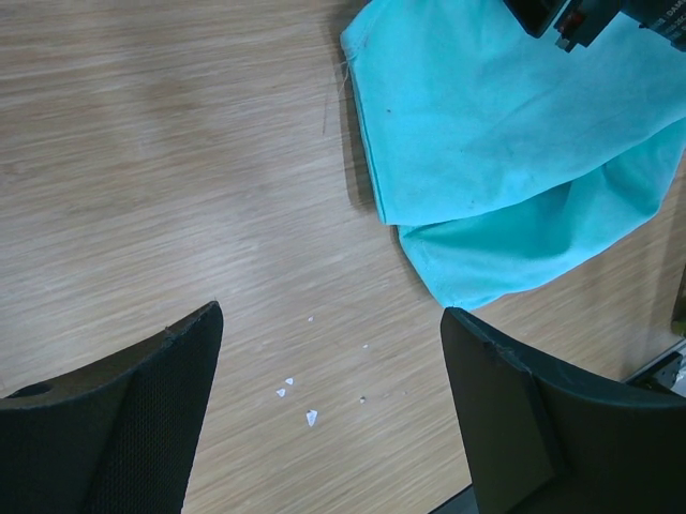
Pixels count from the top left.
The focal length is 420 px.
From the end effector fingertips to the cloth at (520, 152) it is 22 centimetres.
